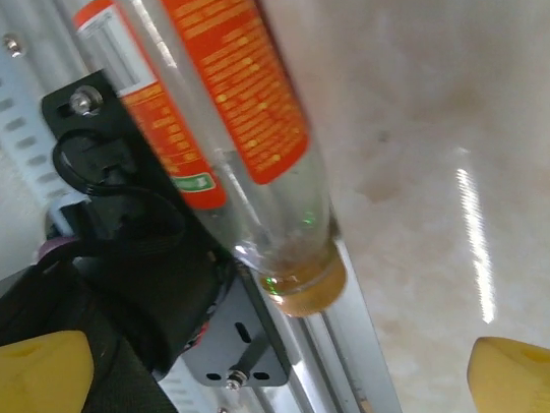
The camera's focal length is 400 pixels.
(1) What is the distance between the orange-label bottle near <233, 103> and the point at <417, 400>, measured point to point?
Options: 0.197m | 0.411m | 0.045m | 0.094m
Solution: 0.197m
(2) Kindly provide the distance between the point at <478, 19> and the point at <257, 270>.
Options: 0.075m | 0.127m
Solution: 0.127m
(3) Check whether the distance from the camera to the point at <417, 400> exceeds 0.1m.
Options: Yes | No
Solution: Yes
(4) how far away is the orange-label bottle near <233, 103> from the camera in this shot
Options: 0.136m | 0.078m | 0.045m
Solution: 0.136m
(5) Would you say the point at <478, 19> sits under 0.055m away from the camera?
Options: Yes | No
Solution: No
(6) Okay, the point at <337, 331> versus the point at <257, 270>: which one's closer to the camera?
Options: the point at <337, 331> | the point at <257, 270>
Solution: the point at <257, 270>
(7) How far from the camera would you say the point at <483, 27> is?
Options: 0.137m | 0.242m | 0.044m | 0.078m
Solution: 0.137m
